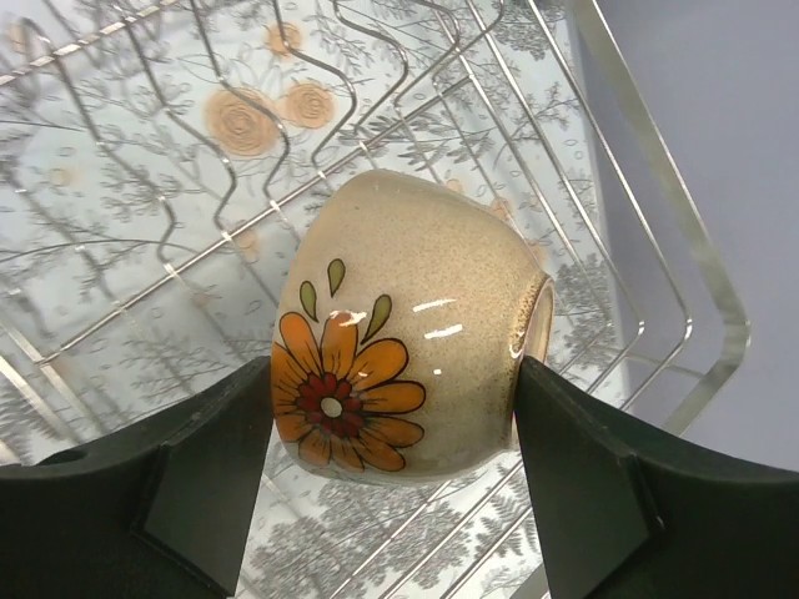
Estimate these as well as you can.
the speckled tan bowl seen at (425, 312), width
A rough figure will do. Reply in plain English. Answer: The speckled tan bowl seen at (425, 312) is roughly 7 centimetres across.
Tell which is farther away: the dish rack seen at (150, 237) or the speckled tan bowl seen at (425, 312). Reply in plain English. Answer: Of the dish rack seen at (150, 237) and the speckled tan bowl seen at (425, 312), the camera is farther from the dish rack.
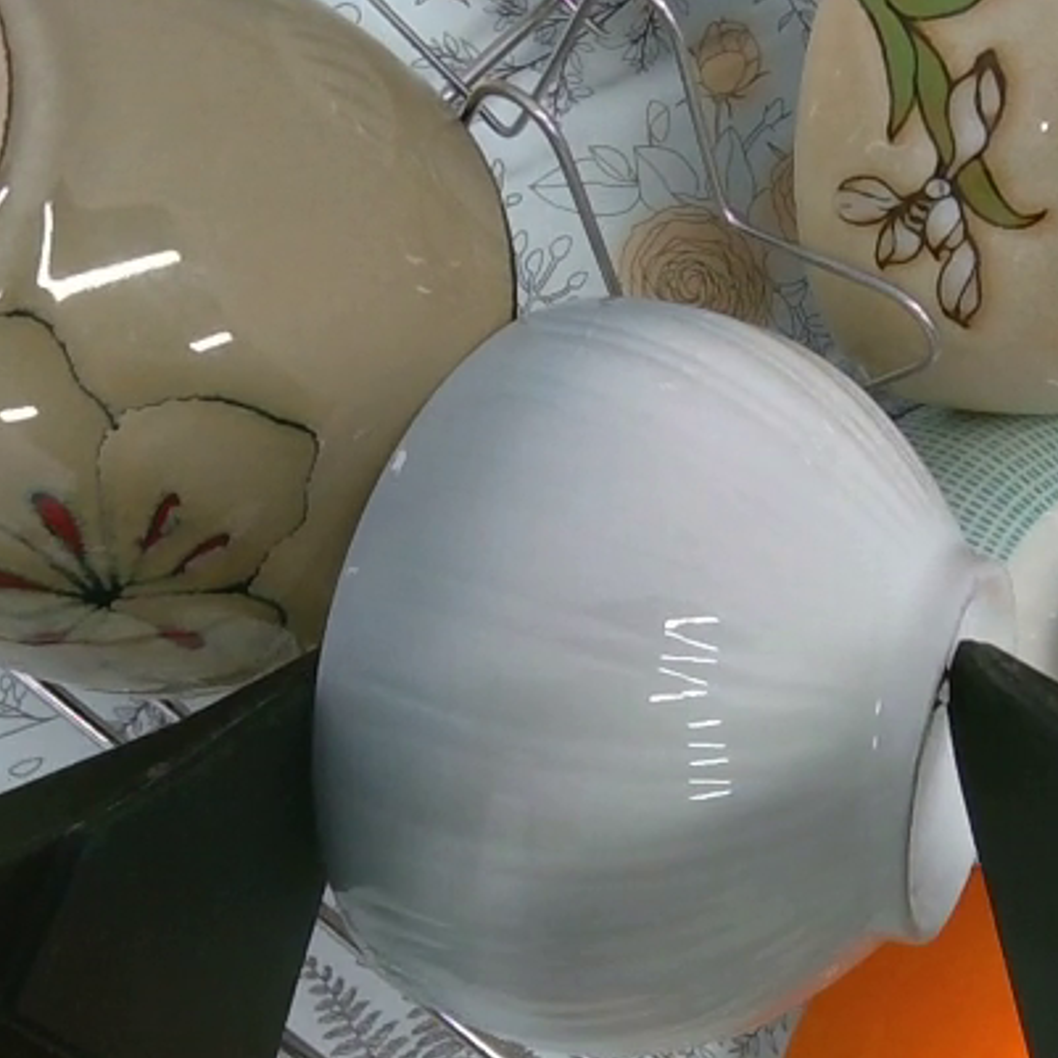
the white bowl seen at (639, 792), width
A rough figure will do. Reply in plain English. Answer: The white bowl seen at (639, 792) is roughly 7 centimetres across.
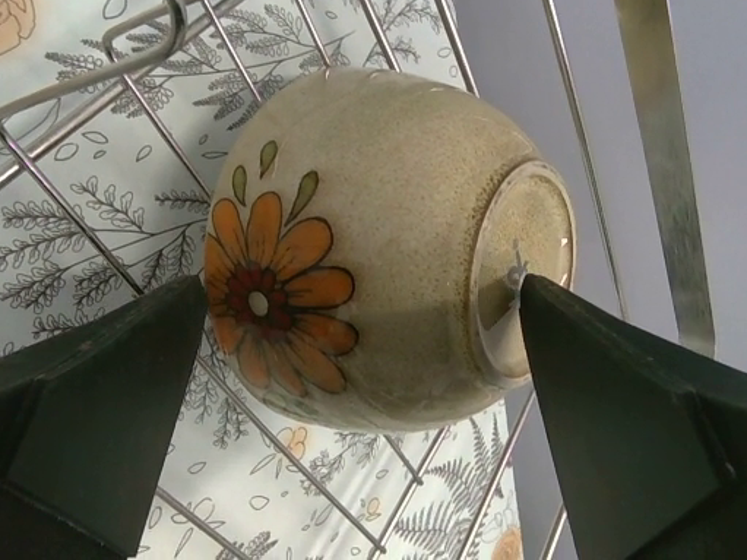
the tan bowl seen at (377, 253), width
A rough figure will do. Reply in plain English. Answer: The tan bowl seen at (377, 253) is roughly 8 centimetres across.
